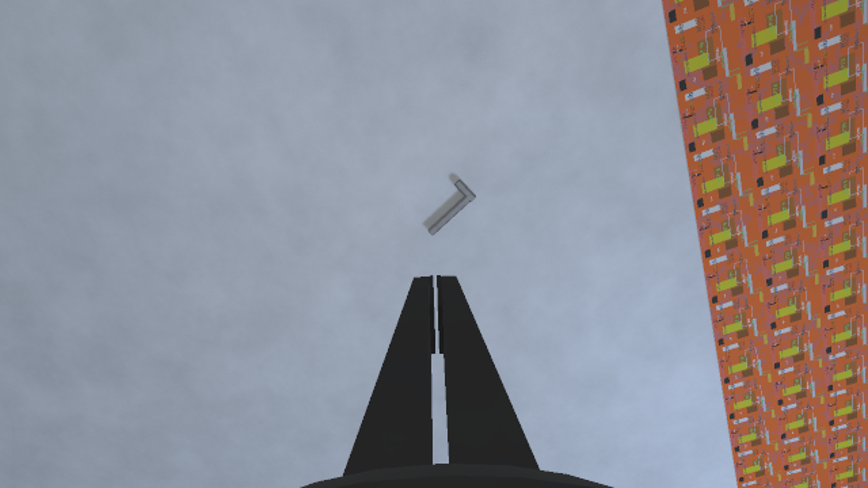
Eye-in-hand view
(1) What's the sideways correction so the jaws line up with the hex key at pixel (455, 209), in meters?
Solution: Close to 0.020 m right.
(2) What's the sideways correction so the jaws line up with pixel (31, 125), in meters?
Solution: Close to 0.322 m left.
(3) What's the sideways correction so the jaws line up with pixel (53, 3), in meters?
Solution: Close to 0.276 m left.
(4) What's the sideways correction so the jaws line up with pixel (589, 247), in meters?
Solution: Close to 0.144 m right.
